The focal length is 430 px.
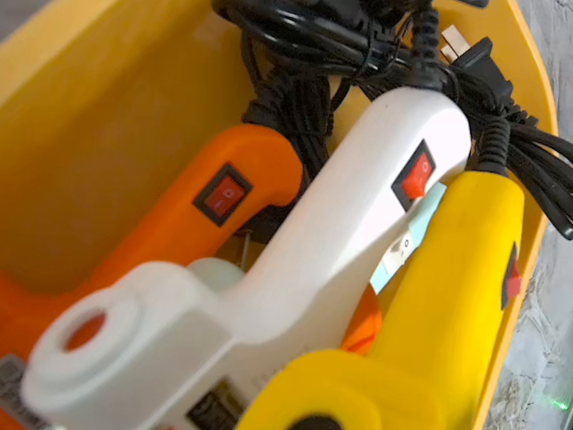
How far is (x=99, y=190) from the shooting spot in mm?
148

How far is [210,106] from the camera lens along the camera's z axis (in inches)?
6.48

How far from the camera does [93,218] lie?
0.481ft

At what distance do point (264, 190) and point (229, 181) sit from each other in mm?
10

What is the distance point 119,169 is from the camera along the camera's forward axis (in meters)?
0.150

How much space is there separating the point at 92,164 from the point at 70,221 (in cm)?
1.7

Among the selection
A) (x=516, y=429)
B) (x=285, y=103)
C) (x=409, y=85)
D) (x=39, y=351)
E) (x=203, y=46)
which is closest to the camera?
(x=39, y=351)

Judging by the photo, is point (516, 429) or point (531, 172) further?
point (516, 429)

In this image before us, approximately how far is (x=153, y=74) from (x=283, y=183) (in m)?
0.058

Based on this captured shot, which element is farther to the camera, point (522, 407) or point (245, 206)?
point (522, 407)

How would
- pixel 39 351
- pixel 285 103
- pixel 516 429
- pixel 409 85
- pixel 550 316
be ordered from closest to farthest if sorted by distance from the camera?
pixel 39 351 < pixel 409 85 < pixel 285 103 < pixel 516 429 < pixel 550 316

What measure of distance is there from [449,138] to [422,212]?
0.78 inches

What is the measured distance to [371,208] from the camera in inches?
3.91

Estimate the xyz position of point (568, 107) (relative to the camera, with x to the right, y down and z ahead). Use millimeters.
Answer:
(231, -84, 316)

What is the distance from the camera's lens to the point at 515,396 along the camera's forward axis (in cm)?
26.4

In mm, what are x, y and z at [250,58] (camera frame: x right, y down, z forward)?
(-11, -50, 158)

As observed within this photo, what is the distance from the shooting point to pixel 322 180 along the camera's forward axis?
10.5cm

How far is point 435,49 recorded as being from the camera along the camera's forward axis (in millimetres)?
113

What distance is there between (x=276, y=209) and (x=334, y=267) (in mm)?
46

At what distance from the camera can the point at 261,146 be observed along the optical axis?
129 millimetres

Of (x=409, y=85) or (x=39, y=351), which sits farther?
(x=409, y=85)

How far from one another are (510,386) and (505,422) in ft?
0.071

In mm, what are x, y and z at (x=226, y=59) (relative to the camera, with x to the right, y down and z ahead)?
(-20, -52, 168)
